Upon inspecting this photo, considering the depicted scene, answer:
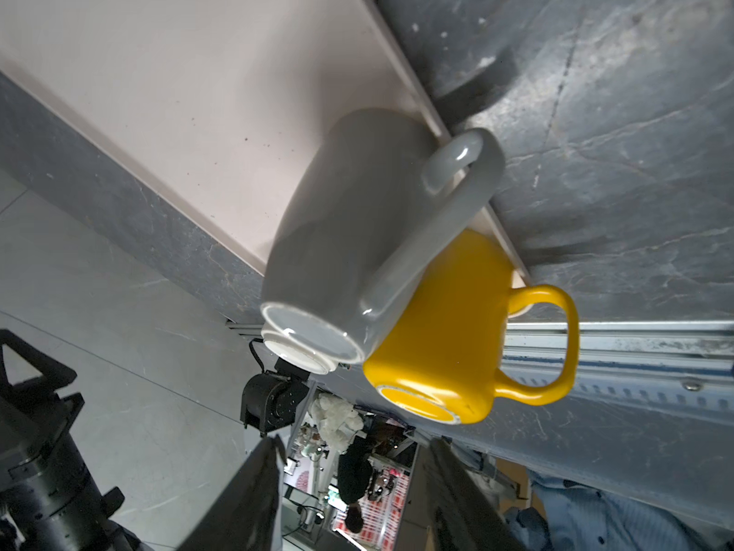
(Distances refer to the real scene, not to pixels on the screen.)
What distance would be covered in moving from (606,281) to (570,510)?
34.27 inches

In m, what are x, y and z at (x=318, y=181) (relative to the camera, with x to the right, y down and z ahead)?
(-0.023, -0.041, 0.143)

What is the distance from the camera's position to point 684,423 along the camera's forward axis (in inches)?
11.48

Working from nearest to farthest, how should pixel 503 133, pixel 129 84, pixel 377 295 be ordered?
pixel 377 295 < pixel 503 133 < pixel 129 84

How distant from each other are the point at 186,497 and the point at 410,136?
847mm

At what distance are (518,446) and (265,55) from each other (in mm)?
670

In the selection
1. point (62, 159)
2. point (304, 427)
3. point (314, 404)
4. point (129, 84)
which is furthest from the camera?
point (304, 427)

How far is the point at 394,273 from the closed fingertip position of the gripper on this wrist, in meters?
0.059

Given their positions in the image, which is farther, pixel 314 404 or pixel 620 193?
pixel 314 404

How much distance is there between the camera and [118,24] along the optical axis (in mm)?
168

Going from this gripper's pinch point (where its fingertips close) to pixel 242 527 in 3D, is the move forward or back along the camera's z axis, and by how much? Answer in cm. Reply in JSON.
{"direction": "back", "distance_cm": 3.3}

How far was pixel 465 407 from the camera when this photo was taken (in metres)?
0.164

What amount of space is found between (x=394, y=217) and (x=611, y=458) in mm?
512

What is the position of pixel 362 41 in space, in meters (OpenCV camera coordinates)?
(-0.003, -0.094, 0.134)

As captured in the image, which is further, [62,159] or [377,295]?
[62,159]

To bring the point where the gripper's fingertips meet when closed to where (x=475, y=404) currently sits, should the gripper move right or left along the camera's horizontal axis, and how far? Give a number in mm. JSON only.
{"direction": "right", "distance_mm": 62}

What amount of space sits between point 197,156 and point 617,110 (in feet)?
0.862

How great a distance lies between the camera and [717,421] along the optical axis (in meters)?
0.270

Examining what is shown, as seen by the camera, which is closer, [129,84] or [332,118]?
[332,118]

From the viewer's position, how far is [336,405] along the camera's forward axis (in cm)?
91.8

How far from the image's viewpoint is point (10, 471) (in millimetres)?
232

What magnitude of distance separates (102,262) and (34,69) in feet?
1.618

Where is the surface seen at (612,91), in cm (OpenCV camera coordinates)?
(9.2, -6.5, 12.1)

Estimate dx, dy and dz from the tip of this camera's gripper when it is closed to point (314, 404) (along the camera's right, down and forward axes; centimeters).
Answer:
(-15.7, 31.7, 83.9)

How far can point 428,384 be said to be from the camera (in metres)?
0.161

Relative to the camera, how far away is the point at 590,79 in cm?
12.1

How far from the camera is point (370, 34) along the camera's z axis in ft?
0.427
